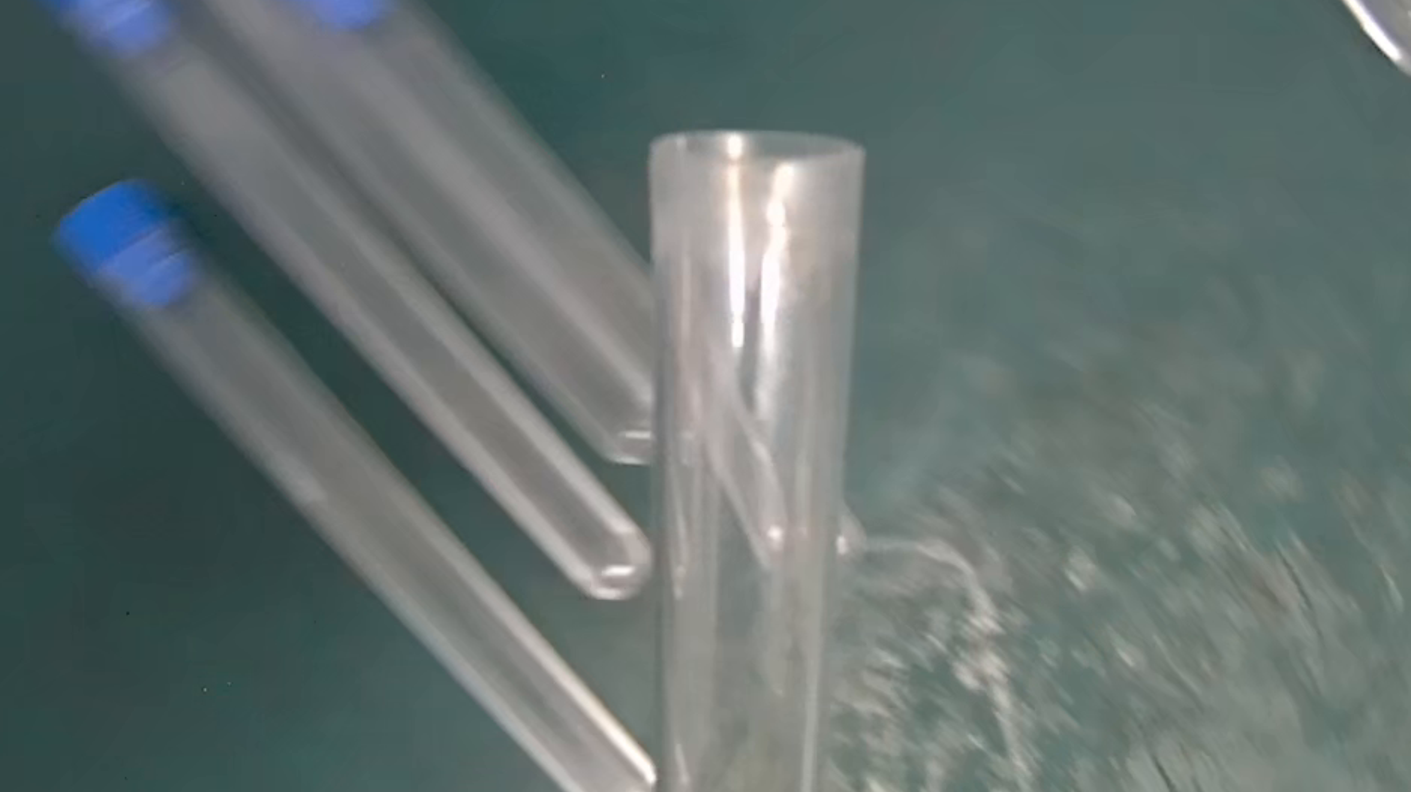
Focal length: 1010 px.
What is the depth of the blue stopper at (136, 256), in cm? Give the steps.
Physical span ≈ 2.5 cm
Endpoints: (88, 199), (175, 303)
Apparent span = √((175 - 88)² + (303 - 199)²) = 136 px
Depth = focal length · physical span / apparent span = 1010 · 2.5 / 136 = 18.6 cm
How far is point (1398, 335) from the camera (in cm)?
20.9
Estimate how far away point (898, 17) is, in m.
0.205
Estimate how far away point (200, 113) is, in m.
0.198
